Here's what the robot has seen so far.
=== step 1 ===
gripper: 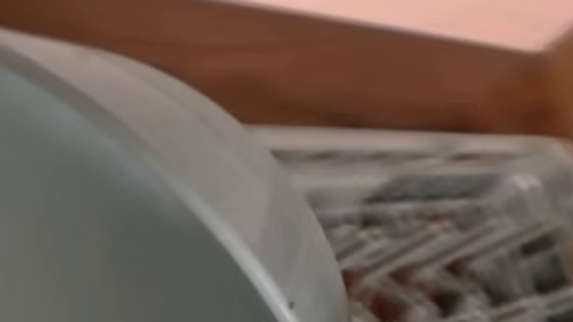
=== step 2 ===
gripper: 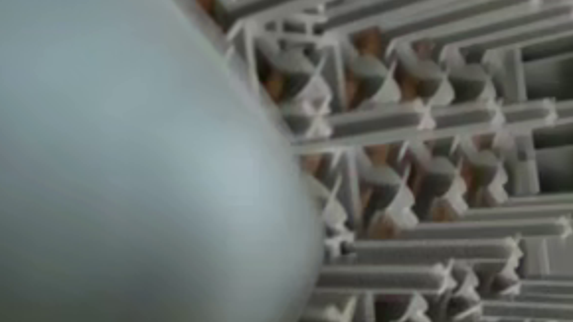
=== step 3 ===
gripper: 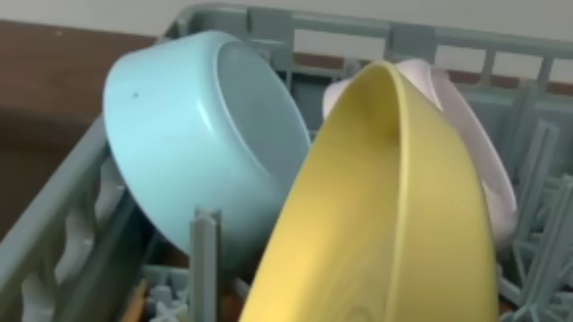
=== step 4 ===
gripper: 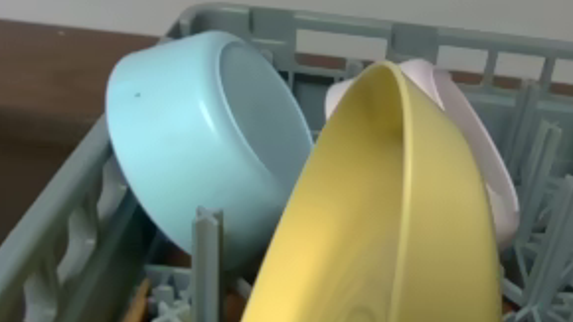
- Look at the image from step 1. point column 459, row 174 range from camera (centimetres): 45
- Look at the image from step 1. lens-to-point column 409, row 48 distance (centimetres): 59
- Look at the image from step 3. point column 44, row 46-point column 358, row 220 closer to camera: point column 358, row 220
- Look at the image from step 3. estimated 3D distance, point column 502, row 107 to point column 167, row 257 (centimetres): 24
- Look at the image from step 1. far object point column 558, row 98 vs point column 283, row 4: point column 558, row 98
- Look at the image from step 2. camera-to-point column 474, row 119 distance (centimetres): 36
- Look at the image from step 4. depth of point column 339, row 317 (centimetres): 20
